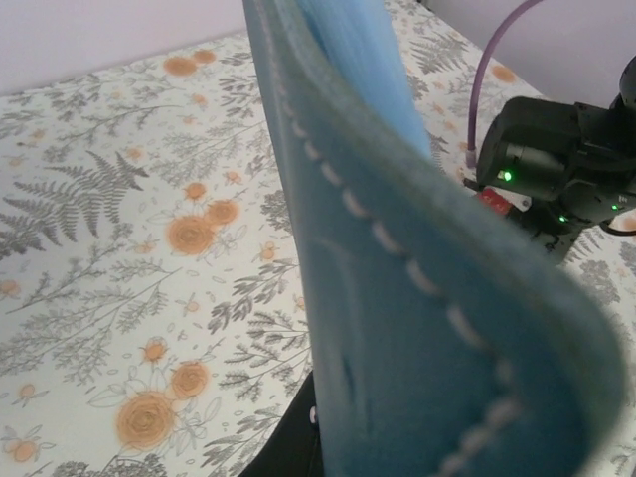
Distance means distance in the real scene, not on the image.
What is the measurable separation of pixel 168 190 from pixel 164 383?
20.0 cm

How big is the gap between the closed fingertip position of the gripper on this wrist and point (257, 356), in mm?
298

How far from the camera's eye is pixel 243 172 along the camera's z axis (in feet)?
1.614

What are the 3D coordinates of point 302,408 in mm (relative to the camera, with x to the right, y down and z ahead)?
(-2, 28, 72)

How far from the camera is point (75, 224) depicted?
0.417 metres

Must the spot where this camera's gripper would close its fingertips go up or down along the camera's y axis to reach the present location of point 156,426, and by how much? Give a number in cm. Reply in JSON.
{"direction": "down", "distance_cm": 10.9}

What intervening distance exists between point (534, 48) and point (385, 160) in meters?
0.859

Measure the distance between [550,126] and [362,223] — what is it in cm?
27.6

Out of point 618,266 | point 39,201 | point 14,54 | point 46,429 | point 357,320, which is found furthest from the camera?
point 618,266

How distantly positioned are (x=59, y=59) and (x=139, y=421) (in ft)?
1.349

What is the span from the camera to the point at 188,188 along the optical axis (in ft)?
1.526

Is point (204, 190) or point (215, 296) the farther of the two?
point (204, 190)

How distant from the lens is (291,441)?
0.062 metres

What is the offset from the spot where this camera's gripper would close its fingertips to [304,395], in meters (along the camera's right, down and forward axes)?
(-0.010, -0.006, -0.017)

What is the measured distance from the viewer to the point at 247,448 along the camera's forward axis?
0.337 metres

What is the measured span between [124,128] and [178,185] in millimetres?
100

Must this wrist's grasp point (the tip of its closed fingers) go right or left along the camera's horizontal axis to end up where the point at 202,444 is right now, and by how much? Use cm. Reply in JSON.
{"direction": "left", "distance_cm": 9.6}

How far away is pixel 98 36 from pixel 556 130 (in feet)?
1.645

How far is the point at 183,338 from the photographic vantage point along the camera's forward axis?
0.376 metres

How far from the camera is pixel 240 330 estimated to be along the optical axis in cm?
38.9

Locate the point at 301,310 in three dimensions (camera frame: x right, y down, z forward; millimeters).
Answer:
(-15, 69, 412)

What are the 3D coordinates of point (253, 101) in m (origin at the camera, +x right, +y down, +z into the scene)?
(-0.082, -0.176, 0.560)

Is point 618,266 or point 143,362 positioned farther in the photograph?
point 618,266

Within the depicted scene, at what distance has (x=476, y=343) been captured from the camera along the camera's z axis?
6.4 cm

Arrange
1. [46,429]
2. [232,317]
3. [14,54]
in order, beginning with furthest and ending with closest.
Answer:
[14,54]
[232,317]
[46,429]

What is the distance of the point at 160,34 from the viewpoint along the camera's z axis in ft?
1.842

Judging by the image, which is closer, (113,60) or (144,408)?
(144,408)
